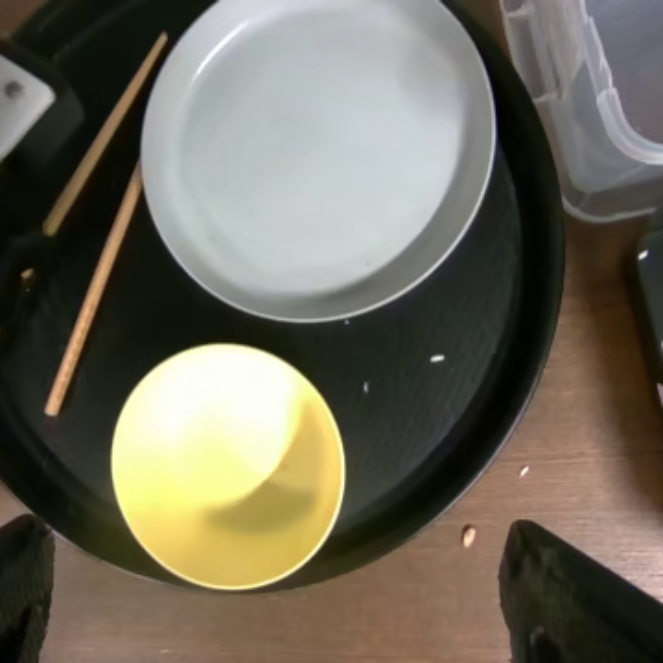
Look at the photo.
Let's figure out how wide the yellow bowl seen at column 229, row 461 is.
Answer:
about 11.8 cm
